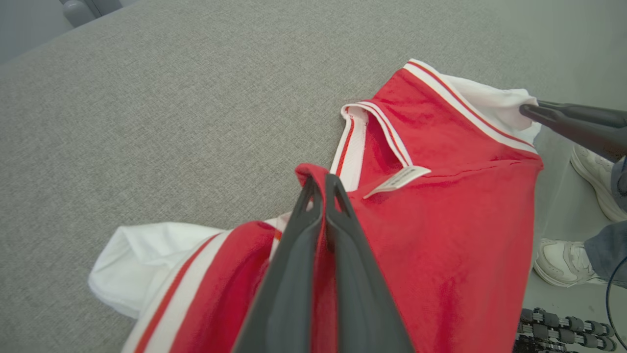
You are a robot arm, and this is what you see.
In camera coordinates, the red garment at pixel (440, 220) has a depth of 160 millimeters.
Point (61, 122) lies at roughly 162 millimeters from the camera.
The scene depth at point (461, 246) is 152 millimeters.
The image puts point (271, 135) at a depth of 179 millimeters.
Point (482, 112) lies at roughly 217 millimeters from the camera.
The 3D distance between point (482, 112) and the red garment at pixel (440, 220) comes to 127 millimeters.
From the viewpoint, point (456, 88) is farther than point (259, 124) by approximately 32 millimeters.
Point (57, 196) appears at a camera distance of 141 millimeters.
